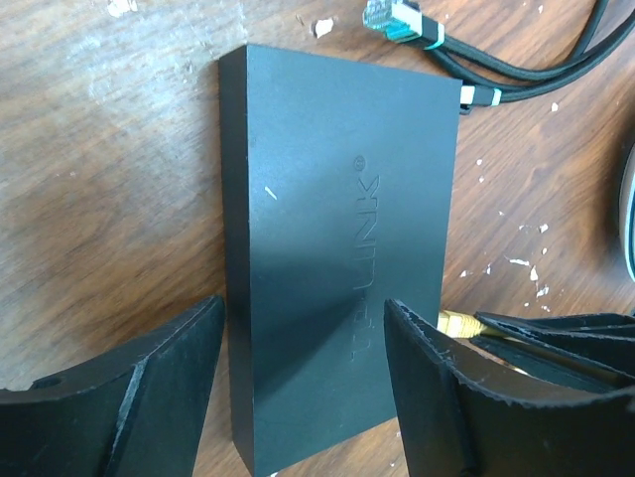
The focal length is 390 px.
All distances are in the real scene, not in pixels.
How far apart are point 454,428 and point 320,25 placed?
147 millimetres

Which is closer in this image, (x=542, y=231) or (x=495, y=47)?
(x=495, y=47)

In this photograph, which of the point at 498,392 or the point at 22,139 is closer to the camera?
the point at 498,392

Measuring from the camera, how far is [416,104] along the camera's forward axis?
15.2cm

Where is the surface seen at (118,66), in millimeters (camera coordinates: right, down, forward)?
(-64, -54, 118)

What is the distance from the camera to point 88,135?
118 mm

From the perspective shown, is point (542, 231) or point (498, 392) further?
point (542, 231)

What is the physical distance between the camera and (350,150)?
13.8cm

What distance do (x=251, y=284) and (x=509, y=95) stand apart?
0.18 meters

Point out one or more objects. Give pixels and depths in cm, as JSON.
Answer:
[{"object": "switch", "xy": [337, 229], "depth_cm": 14.3}]

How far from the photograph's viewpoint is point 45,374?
12.6 cm

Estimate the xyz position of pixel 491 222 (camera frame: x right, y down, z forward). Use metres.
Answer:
(0.106, -0.012, 0.243)

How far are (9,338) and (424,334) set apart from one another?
0.12m

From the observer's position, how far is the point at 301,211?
0.13 m

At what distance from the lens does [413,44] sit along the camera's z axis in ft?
0.54

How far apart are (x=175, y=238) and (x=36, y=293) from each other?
45mm

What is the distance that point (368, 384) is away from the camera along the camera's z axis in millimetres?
173

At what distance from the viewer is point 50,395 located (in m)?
0.06
